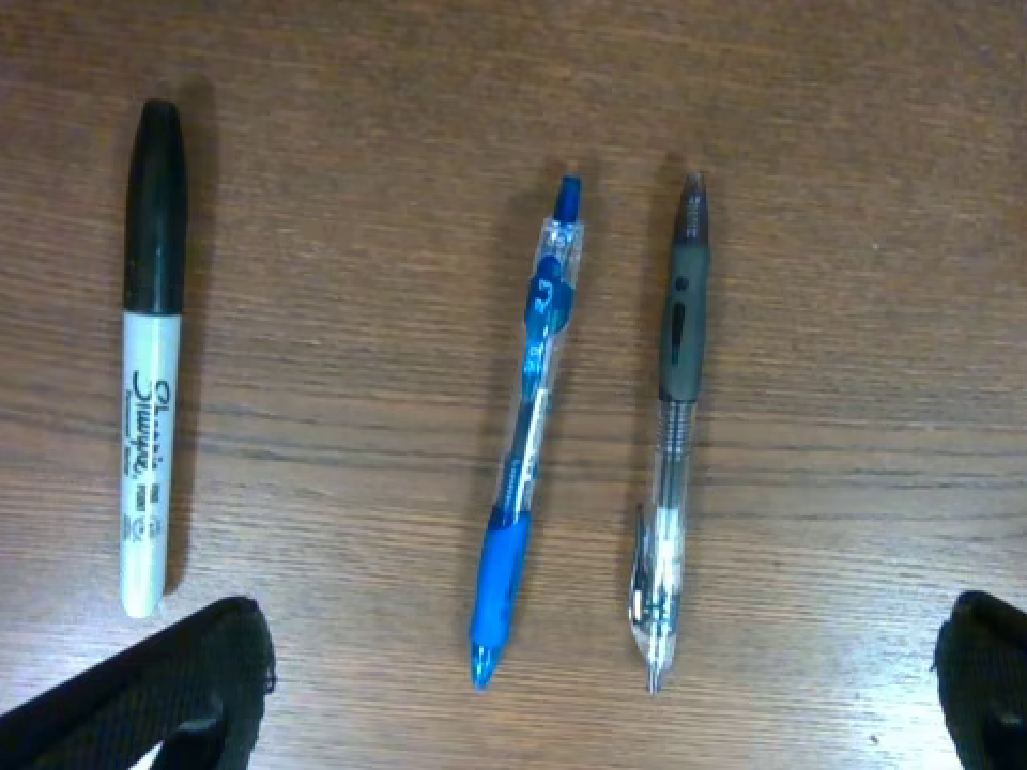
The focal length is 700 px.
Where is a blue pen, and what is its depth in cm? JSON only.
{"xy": [561, 232], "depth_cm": 17.0}
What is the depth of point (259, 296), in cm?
18.1
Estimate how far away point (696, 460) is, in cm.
19.5
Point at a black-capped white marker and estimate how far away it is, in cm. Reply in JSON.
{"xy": [157, 185], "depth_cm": 16.4}
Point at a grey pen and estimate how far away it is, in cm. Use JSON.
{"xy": [662, 533], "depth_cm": 19.1}
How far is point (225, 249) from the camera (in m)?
0.178
